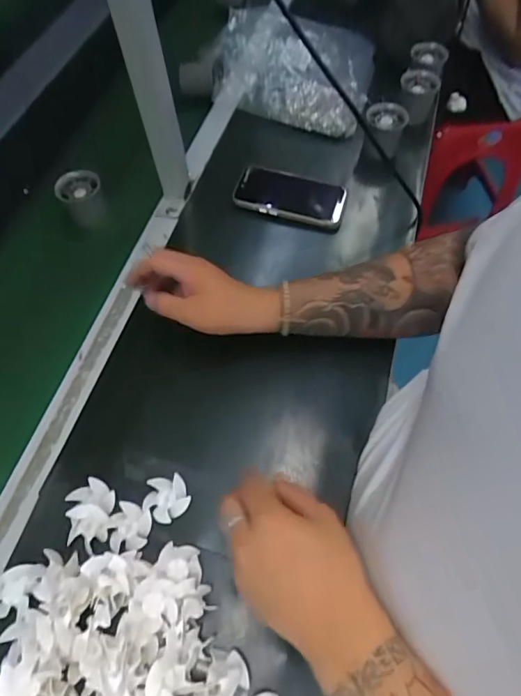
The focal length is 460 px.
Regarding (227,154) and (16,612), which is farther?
(227,154)

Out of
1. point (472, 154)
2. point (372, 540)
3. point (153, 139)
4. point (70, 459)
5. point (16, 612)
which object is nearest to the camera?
point (372, 540)

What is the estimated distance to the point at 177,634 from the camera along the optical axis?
0.357 m

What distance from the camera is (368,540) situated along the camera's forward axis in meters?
0.336

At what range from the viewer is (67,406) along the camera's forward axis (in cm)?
48.1

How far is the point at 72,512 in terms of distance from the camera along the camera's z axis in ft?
1.356

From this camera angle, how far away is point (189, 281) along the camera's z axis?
0.467 m

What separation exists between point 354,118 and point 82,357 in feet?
1.701

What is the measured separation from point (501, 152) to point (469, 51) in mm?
299

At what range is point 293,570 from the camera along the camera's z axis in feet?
0.988

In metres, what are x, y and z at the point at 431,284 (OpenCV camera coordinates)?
(0.165, -0.061, 0.443)

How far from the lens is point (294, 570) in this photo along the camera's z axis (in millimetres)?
301

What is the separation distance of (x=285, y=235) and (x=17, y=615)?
1.675ft

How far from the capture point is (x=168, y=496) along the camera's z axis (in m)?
0.432

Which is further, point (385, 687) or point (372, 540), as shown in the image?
point (372, 540)

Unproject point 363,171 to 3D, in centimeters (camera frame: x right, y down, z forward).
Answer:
(14.8, -25.4, 66.3)

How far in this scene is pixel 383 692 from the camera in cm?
26.7

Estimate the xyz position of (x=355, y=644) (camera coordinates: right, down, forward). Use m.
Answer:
(0.058, 0.181, 0.281)

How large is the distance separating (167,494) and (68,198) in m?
0.392

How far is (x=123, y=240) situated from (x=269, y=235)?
0.668 feet

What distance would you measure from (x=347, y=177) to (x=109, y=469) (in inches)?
19.70

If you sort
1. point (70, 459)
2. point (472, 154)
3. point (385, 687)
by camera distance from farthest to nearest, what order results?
point (472, 154) → point (70, 459) → point (385, 687)

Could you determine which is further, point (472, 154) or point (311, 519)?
point (472, 154)
